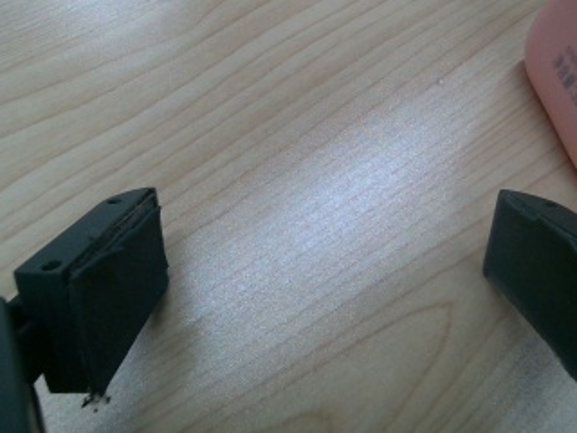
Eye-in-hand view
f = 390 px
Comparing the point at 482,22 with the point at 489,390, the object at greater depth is the point at 482,22.
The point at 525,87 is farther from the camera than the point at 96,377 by 6 cm.
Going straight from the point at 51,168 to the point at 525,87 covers 15 cm.
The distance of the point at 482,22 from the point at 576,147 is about 6 cm.
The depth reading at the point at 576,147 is 10 cm.
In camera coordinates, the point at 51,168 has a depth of 11 cm.
